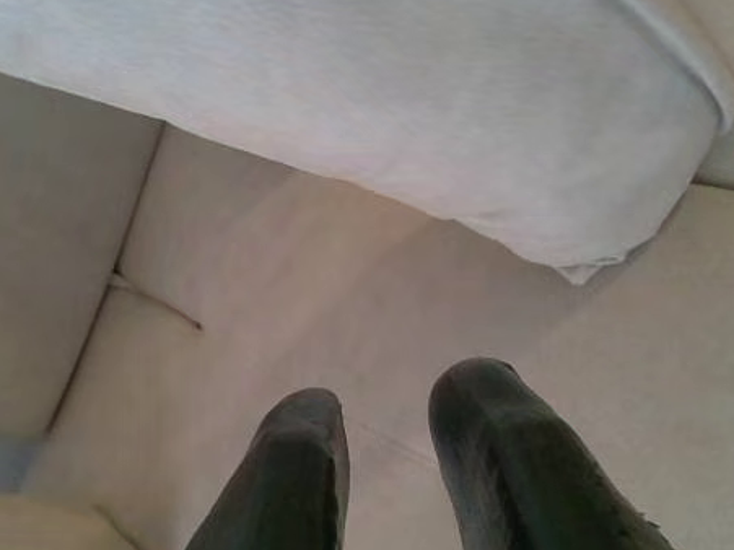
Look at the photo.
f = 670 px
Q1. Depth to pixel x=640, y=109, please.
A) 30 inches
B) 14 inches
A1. B)

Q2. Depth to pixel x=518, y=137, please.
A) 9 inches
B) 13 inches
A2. B)

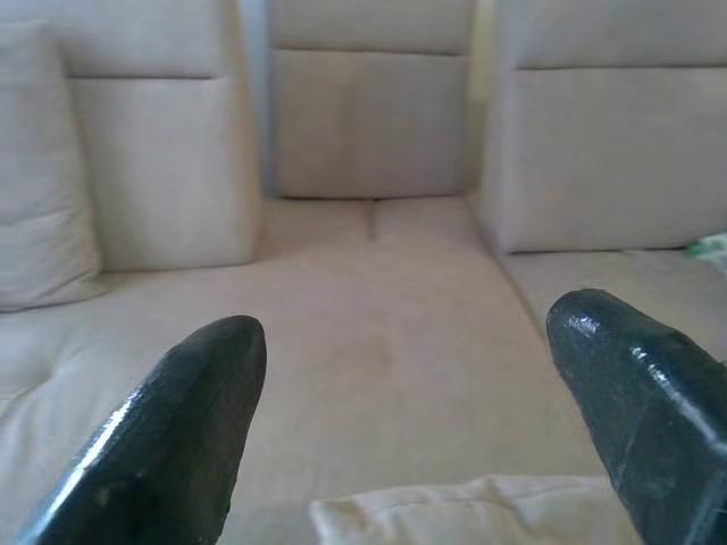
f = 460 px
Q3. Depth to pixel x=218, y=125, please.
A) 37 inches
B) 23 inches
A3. A)

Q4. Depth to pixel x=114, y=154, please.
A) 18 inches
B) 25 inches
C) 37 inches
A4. C)

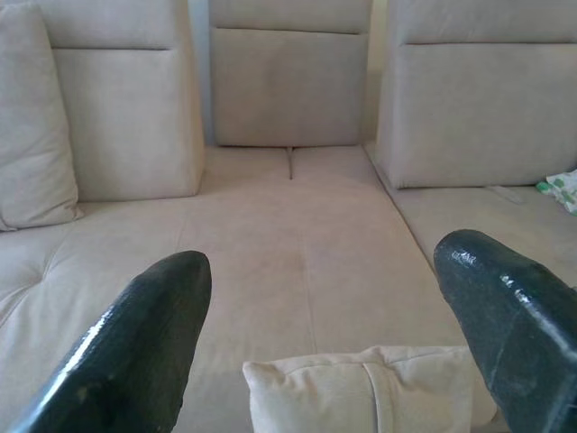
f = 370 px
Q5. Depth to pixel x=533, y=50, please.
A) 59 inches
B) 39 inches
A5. B)

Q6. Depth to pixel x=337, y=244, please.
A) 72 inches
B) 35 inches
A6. B)

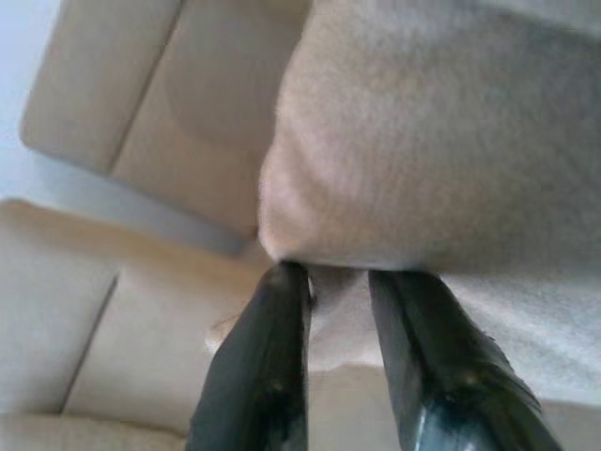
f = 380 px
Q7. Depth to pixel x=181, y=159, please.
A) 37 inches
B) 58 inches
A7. A)

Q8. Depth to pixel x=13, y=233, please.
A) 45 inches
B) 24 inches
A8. B)

